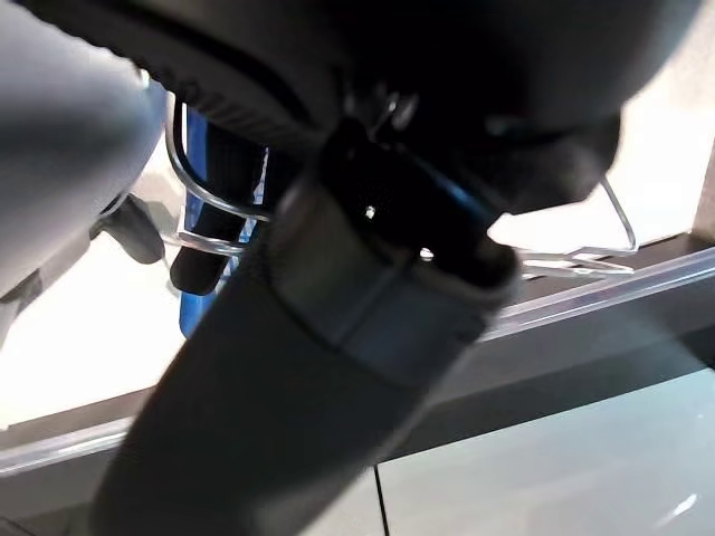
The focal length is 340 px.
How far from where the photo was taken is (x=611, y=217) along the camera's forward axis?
652 millimetres
